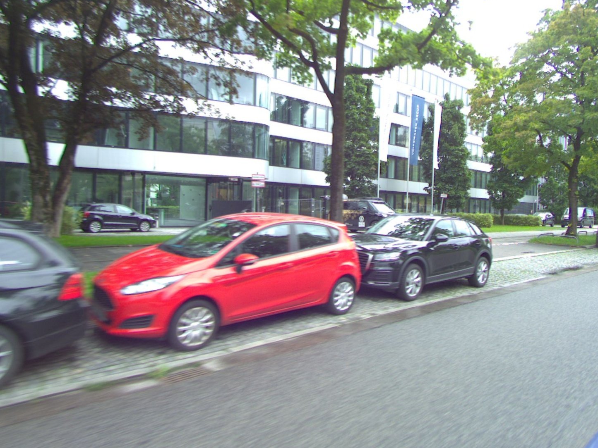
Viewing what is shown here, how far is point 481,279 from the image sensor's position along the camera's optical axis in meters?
8.95

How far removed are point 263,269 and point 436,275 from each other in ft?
13.1

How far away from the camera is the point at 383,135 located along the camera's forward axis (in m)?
28.3

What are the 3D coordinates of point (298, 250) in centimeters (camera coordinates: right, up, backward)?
(-1, -35, -561)

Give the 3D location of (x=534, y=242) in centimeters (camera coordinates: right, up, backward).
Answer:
(1142, -87, -2019)

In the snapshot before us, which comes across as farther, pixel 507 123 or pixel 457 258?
pixel 507 123

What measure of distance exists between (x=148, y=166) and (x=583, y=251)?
2206cm

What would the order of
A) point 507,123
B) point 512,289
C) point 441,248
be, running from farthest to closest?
point 507,123 > point 512,289 > point 441,248

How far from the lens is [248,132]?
26.1m

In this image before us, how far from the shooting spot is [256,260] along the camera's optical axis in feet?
16.9

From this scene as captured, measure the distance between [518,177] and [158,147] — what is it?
39.0 metres

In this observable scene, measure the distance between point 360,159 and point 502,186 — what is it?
89.4 feet

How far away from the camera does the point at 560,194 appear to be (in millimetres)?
56987

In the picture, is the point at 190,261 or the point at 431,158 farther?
the point at 431,158

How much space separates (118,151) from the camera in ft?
74.8

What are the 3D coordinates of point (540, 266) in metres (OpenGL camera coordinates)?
(7.28, -1.23, -12.55)

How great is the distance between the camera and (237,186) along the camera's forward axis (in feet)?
105

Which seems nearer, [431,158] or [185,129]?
[185,129]

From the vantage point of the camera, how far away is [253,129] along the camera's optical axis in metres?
26.3

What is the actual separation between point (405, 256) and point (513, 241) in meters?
15.3

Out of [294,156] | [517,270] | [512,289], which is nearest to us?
[512,289]

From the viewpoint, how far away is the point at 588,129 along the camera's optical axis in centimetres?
2068

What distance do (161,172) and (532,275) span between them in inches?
827
